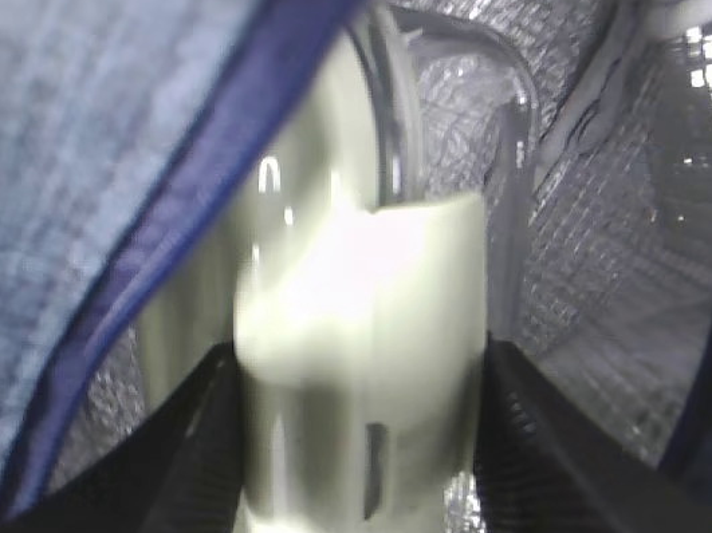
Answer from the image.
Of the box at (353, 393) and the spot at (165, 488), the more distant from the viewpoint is the box at (353, 393).
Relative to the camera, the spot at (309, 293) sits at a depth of 9.5 cm.
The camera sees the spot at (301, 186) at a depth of 9.4 cm.
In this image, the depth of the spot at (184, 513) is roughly 7.5 cm.
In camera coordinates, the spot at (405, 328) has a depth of 9.5 cm.
